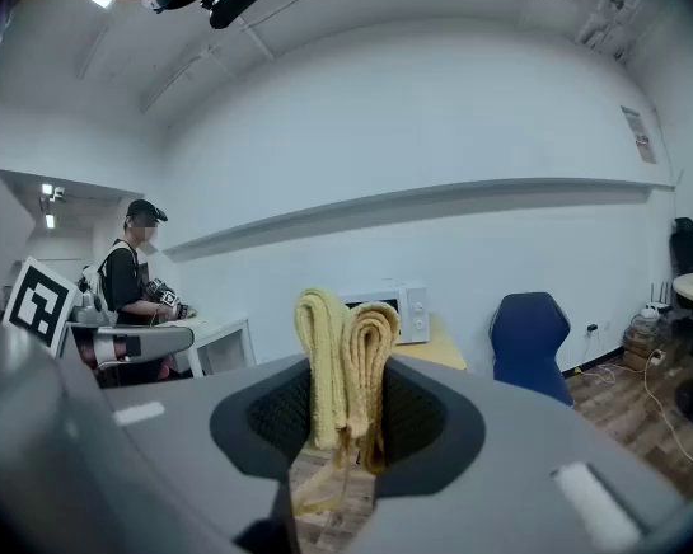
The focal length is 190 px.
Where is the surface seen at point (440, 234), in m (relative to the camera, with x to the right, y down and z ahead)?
(0.595, -0.265, 1.117)

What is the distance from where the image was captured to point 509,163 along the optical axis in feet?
2.64

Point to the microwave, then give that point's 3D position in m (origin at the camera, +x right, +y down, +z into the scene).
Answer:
[410, 311], at (0.265, 0.149, 0.778)

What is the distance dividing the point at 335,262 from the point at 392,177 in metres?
0.67

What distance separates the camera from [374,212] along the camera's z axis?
3.994 feet

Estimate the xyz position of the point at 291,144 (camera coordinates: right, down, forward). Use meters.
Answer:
(-0.395, -0.936, 1.158)

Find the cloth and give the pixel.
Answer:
(347, 357)

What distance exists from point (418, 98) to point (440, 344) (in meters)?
1.45

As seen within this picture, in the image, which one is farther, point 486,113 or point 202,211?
point 202,211

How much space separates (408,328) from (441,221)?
736 mm

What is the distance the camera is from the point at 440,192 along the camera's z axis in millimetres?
1072

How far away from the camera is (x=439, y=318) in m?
1.17

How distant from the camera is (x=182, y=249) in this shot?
174.6 cm

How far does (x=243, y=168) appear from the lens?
1.29m

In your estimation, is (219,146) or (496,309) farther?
(219,146)

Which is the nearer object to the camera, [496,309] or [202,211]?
[496,309]

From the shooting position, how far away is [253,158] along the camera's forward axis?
4.119ft

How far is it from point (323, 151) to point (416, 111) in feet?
2.15

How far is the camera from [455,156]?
0.89m
